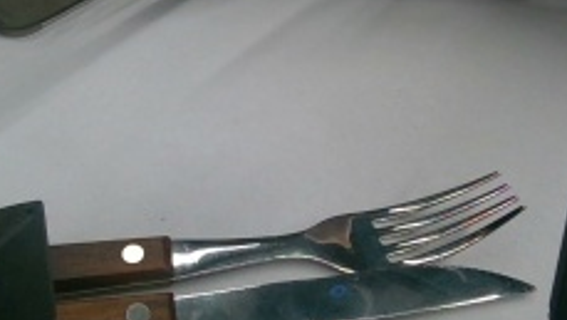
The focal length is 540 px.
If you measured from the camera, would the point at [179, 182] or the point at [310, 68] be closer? the point at [179, 182]
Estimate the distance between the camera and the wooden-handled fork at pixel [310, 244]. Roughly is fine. 163 millimetres
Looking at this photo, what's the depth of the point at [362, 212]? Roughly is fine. 177 millimetres
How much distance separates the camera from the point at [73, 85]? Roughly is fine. 197 millimetres
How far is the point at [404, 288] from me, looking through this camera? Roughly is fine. 156 millimetres
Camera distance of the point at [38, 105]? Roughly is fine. 187 millimetres
